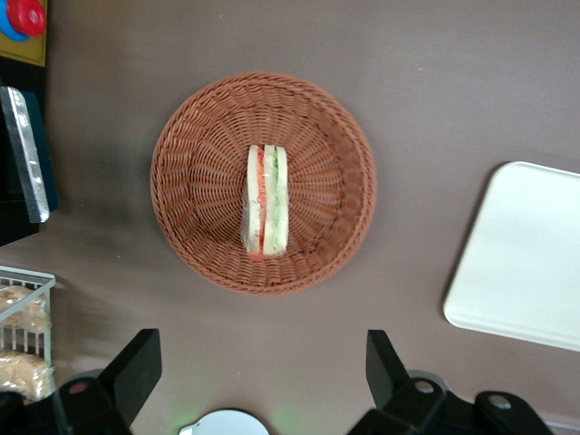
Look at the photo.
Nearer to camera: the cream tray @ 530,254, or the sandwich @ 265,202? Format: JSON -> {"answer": "sandwich"}
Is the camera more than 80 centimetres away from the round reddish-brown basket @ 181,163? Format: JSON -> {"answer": false}
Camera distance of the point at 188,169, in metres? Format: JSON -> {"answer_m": 0.496}
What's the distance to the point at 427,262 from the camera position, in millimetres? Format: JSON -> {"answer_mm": 535}
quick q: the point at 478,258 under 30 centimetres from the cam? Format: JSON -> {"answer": false}
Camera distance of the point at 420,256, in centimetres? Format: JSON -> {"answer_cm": 53.3}
